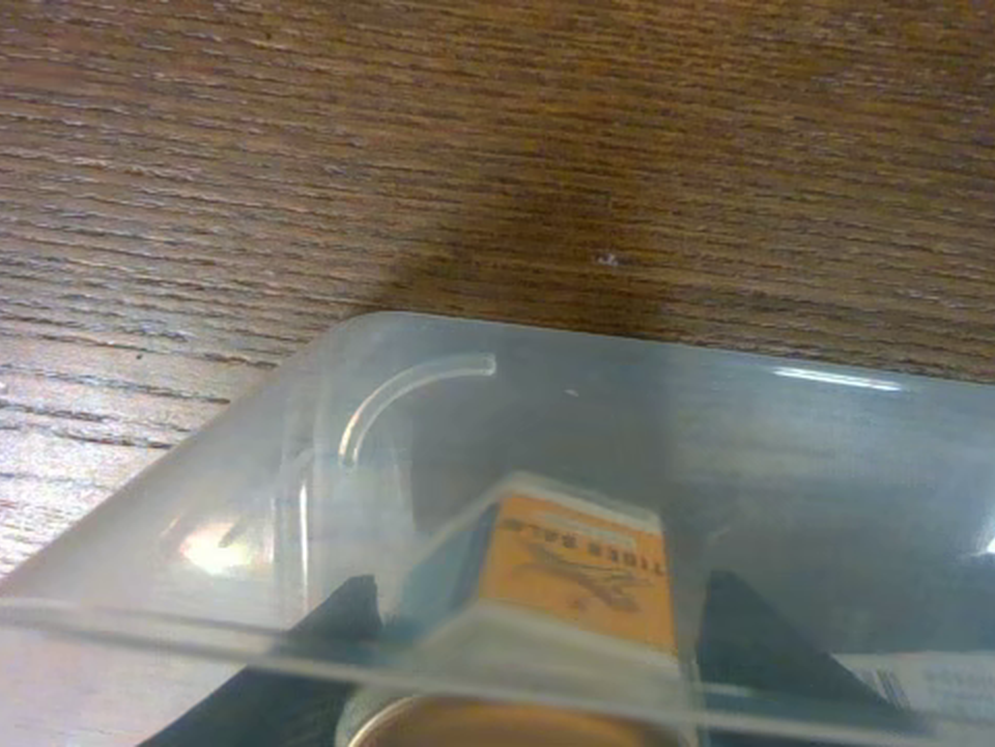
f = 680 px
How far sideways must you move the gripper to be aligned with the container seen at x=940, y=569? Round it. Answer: Right: 0.06 m
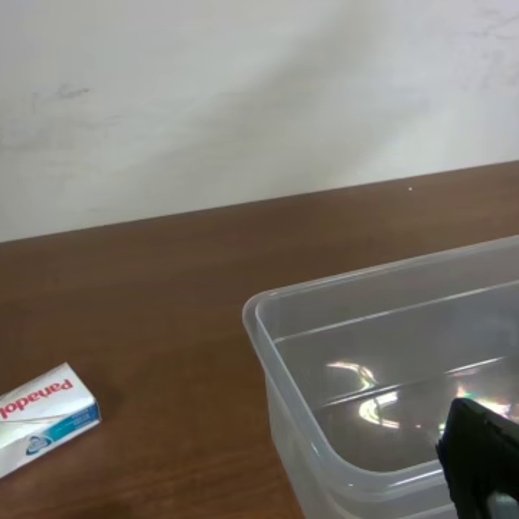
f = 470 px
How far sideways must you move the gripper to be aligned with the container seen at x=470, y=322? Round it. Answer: Right: 0.17 m
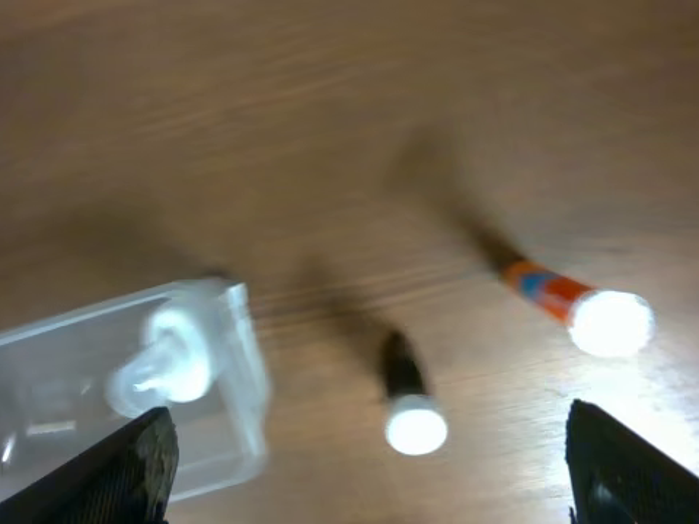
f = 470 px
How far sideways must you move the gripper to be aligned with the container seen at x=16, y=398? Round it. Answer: Left: 0.29 m
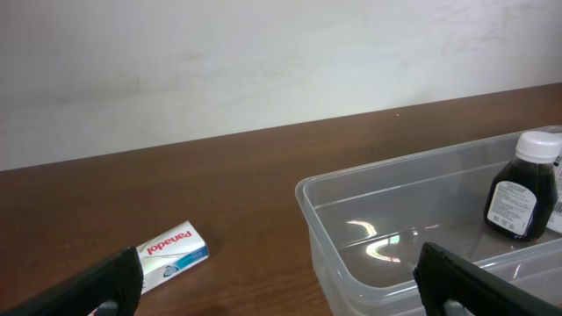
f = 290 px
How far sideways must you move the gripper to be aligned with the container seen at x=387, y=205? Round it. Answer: Right: 0.11 m
